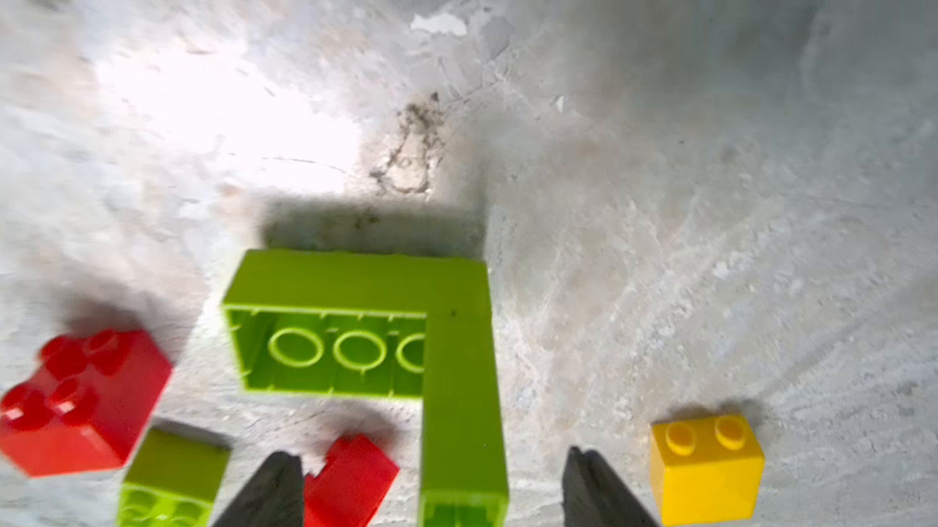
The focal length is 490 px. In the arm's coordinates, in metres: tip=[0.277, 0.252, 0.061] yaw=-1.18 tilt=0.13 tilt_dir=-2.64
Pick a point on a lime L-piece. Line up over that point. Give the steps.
Lime L-piece: at (457, 372)
Going straight down, the gripper lands at: (428, 477)
Offset right in the picture ≈ 0.006 m
Offset up in the picture ≈ 0.010 m
Picture right, in the arm's axes = (cos(yaw), sin(yaw)) = (cos(-1.18), sin(-1.18)) = (0.381, -0.925)
Picture up, in the arm's axes = (-sin(yaw), cos(yaw)) = (0.925, 0.381)
Move = offset right × picture right + offset up × picture up = 0.006 × (0.381, -0.925) + 0.010 × (0.925, 0.381) = (0.012, -0.002) m
Target = tip + move = (0.277, 0.252) + (0.012, -0.002) = (0.289, 0.250) m
Length of the move = √(0.012² + (-0.002)²) = 0.012 m
Lined up already (within 0.02 m)? 0.012 < 0.02, so yes
